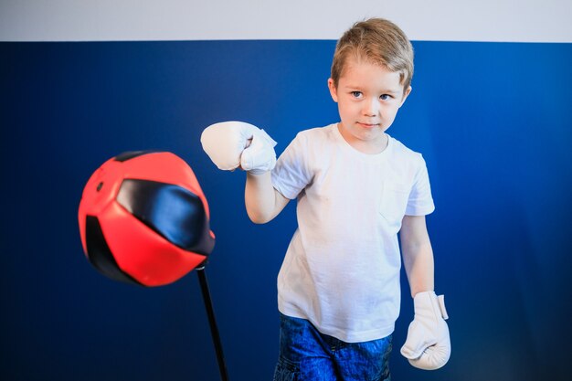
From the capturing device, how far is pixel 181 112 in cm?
136

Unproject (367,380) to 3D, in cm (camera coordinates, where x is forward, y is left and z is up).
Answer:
(101, -17, -40)

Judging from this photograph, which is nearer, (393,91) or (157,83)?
(393,91)

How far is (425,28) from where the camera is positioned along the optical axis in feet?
4.55

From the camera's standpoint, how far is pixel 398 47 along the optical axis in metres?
0.91

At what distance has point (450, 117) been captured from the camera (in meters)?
1.42

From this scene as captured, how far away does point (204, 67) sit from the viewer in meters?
1.34

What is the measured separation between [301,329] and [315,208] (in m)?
0.25

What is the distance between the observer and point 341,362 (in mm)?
991

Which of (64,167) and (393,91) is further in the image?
(64,167)

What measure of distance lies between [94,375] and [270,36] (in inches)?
44.5

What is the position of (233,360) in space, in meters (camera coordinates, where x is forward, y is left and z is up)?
(1.48, 0.16, -0.52)

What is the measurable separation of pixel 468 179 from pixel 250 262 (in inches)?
27.6

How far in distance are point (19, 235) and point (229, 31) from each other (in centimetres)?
84

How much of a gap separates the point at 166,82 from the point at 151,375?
0.88 m

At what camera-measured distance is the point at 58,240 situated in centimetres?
139

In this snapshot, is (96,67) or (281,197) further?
(96,67)

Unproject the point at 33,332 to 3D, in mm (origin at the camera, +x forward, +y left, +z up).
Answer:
(1423, 747, -419)

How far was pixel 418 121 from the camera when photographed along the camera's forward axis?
4.63 ft

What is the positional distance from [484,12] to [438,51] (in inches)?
7.3

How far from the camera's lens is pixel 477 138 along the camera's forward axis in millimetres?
1438
